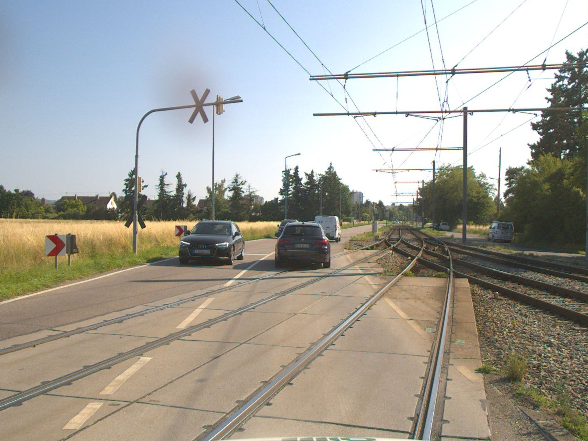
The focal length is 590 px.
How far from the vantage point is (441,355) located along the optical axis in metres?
6.95

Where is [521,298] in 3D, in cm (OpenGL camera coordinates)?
(505, -166, -1317)

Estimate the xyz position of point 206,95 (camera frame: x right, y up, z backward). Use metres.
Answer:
(-3.22, 4.38, -21.79)

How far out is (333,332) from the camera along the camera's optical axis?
327 inches

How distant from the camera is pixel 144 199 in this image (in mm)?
22396

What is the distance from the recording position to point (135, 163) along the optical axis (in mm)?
22164

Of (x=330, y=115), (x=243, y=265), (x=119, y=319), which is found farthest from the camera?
(x=330, y=115)

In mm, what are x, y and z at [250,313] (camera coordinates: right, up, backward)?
(-730, -1485, -9943)

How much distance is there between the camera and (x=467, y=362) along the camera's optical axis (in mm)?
6545

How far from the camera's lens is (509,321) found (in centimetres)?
954

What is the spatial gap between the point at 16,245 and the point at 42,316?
7.26 m

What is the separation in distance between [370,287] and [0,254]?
915 centimetres

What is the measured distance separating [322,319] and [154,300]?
3.71 metres

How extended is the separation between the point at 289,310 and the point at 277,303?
1.04 metres

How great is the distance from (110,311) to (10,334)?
2192 millimetres

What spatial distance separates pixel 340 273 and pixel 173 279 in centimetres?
517

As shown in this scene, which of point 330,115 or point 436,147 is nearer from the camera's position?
point 330,115

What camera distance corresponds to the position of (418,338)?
7881 millimetres

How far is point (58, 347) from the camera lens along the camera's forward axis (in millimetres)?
7107

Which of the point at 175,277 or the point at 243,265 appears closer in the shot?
the point at 175,277

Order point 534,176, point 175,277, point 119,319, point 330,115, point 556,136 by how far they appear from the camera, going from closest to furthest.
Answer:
point 119,319, point 175,277, point 330,115, point 534,176, point 556,136

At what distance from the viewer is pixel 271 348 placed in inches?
280
